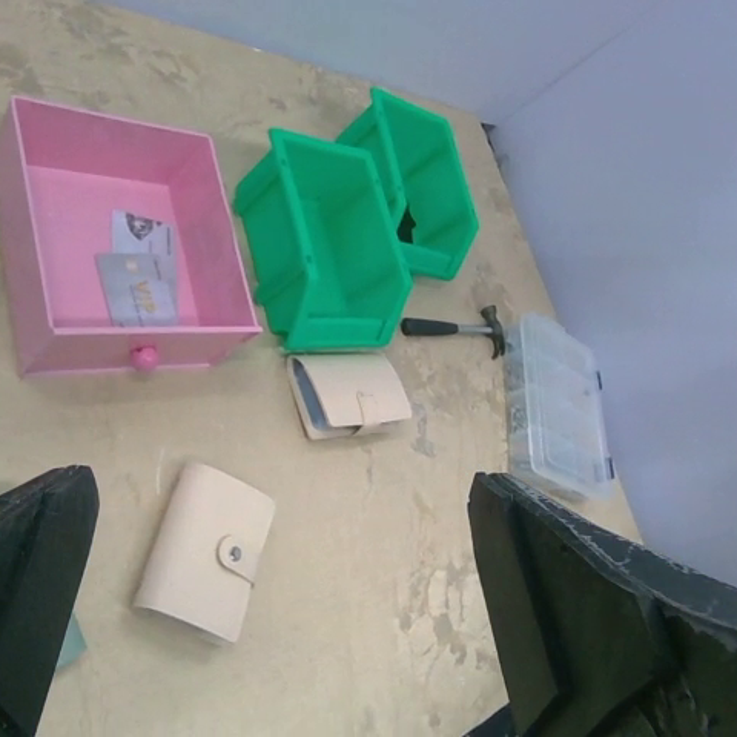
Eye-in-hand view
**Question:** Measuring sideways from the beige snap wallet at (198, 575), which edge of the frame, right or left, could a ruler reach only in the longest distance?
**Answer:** Right.

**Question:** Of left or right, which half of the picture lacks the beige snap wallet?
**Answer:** Right.

